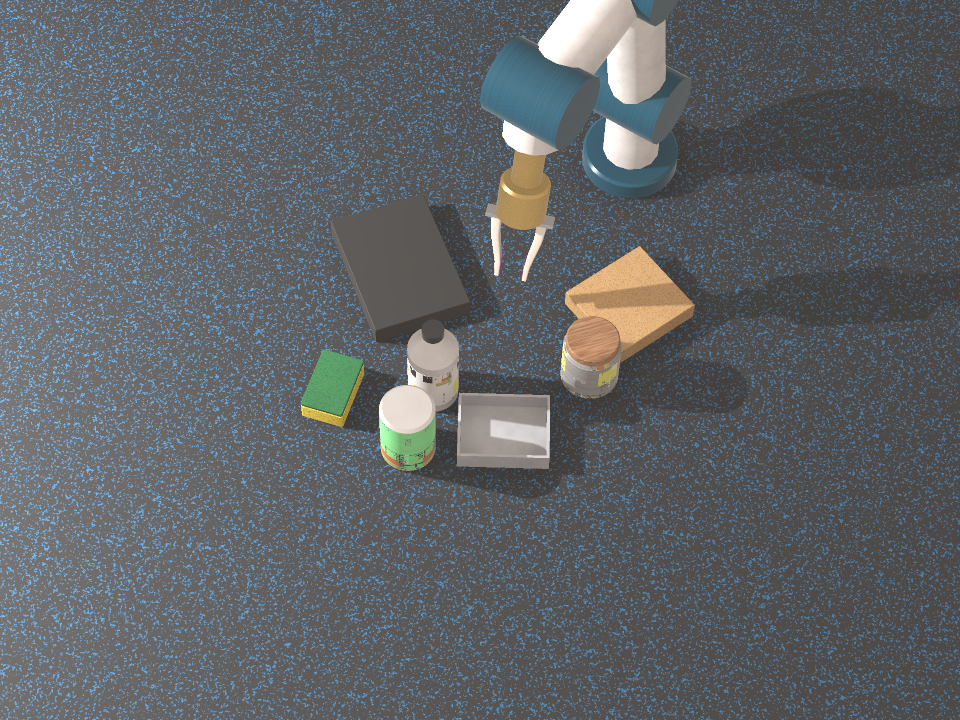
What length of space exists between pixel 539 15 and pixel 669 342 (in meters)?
0.61

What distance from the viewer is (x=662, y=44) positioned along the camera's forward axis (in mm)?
3052

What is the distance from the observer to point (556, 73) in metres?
2.85

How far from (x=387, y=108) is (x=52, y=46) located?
518 mm

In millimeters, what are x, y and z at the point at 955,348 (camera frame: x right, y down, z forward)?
(663, -16, 3186)

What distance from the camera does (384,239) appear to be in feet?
10.59

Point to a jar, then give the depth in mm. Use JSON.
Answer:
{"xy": [591, 357], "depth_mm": 3054}

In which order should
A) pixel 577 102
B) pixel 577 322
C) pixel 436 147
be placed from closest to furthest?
1. pixel 577 102
2. pixel 577 322
3. pixel 436 147

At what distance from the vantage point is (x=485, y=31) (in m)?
3.47

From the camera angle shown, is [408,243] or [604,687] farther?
[408,243]

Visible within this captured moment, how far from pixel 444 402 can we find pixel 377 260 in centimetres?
24.2

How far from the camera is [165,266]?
323.7 centimetres

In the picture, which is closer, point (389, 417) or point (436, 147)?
point (389, 417)

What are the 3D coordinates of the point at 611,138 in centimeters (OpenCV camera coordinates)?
(18.7, -31.6, 325.7)

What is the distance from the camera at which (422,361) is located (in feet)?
9.92

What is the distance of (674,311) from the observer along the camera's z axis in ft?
10.41

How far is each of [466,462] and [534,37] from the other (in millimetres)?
746

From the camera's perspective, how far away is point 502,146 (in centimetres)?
335.5
